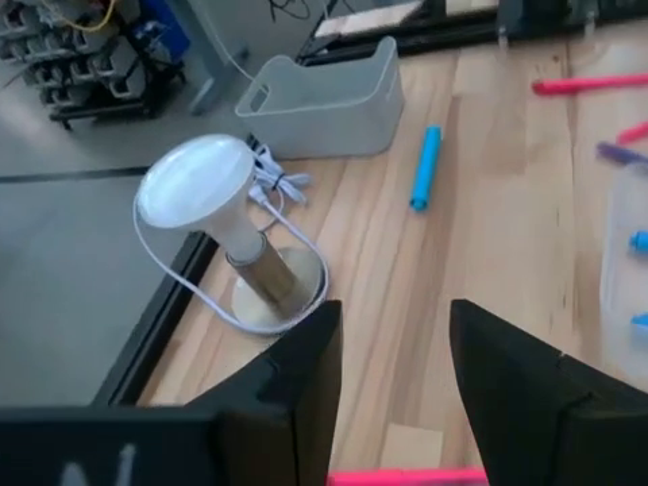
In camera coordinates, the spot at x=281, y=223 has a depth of 0.521 m.
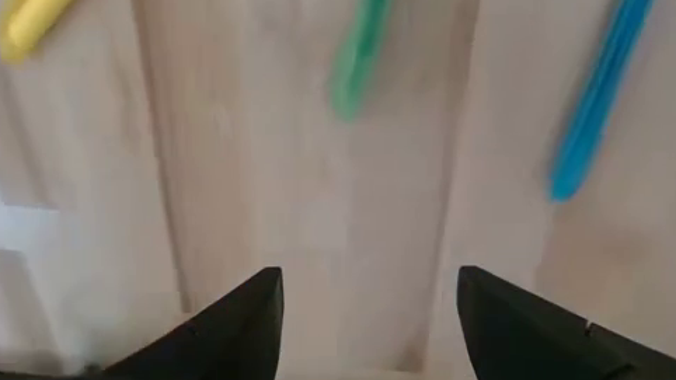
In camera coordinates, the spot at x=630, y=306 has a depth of 0.218 m.
